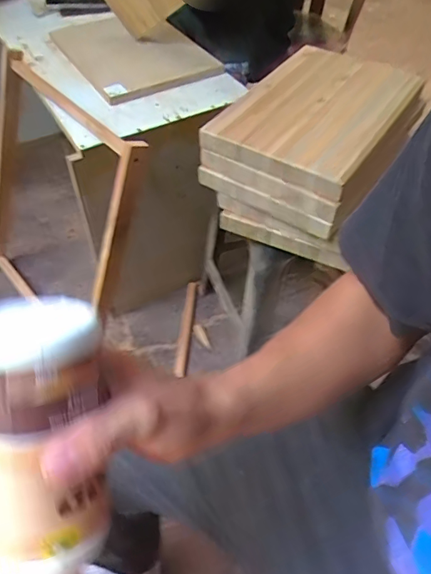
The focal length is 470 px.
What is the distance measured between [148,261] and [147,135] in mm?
308

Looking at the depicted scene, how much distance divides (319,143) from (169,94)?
425 mm

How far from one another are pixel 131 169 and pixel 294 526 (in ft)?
2.081

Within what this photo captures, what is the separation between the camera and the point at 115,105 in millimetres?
1007

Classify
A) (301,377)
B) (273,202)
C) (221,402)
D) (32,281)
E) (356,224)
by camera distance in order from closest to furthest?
(221,402)
(301,377)
(356,224)
(273,202)
(32,281)

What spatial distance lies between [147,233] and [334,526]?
73.2 cm

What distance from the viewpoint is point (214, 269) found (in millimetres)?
1265

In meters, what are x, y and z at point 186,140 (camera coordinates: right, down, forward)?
(-0.062, -0.314, 1.004)

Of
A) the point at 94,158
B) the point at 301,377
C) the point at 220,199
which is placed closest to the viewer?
the point at 301,377

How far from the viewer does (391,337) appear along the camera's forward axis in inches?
15.34

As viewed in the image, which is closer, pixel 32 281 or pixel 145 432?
pixel 145 432

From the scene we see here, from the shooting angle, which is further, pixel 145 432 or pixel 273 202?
pixel 273 202

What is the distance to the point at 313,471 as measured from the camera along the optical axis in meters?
0.473

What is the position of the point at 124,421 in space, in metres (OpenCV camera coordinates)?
(-0.049, 0.072, 0.252)

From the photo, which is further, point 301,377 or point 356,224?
point 356,224

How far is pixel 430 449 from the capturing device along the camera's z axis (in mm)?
379

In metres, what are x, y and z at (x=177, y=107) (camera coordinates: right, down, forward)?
(-0.083, -0.395, 1.032)

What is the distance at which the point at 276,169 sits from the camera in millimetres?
743

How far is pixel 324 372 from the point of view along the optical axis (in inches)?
14.45

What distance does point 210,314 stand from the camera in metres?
1.346

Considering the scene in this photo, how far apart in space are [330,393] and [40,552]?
0.231 meters

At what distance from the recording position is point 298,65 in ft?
3.138

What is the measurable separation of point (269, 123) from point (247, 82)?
53.1 centimetres
